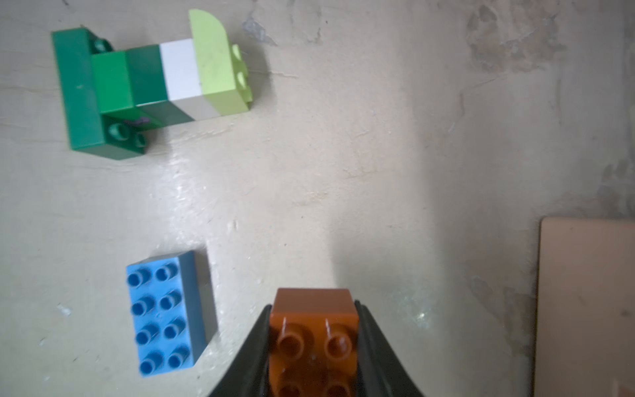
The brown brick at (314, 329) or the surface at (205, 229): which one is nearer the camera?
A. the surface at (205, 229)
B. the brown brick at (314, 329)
B. the brown brick at (314, 329)
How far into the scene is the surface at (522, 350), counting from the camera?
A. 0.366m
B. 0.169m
B. 0.169m
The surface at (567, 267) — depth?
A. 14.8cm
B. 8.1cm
A. 14.8cm
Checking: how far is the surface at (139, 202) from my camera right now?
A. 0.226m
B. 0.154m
B. 0.154m
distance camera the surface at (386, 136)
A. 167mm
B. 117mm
A. 167mm
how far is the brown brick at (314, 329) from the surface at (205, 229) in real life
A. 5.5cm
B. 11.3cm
B. 11.3cm
